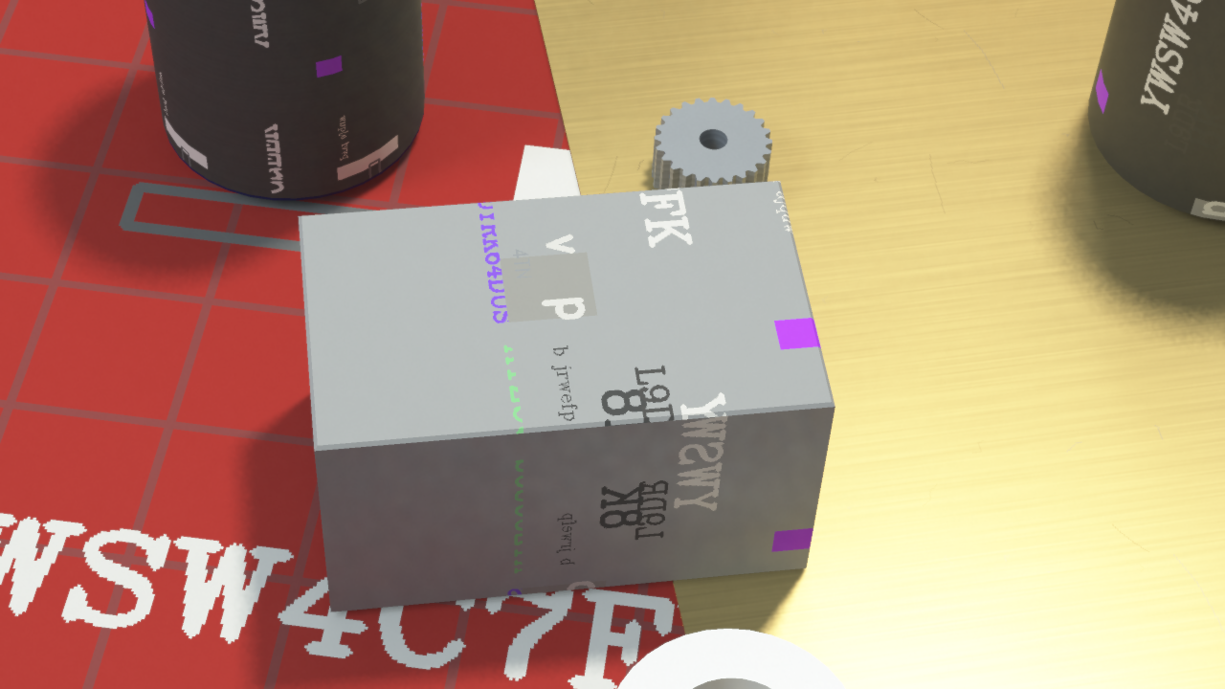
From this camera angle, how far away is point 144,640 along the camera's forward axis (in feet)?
1.843

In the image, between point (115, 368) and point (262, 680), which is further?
point (115, 368)

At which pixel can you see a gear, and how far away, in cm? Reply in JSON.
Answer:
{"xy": [710, 146], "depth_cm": 65.9}

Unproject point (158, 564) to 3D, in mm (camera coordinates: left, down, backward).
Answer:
(111, 54, -576)

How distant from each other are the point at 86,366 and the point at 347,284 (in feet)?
0.339

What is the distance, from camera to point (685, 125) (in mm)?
654

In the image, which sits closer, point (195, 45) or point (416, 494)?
point (416, 494)

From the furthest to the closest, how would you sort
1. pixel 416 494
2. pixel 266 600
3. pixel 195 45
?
pixel 195 45 → pixel 266 600 → pixel 416 494

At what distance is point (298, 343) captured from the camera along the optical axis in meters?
0.621

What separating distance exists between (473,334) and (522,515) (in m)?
0.044

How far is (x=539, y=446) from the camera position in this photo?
20.72 inches

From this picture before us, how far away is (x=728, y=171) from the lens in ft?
2.112

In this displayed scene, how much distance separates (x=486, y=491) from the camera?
537 millimetres

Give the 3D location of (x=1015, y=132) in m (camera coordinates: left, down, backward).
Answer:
(-0.116, -0.061, -0.679)

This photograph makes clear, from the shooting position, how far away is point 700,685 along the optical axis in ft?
1.762

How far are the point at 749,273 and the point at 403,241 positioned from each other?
0.268 feet

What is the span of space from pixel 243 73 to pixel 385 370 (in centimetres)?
11.9

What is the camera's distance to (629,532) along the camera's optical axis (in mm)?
557
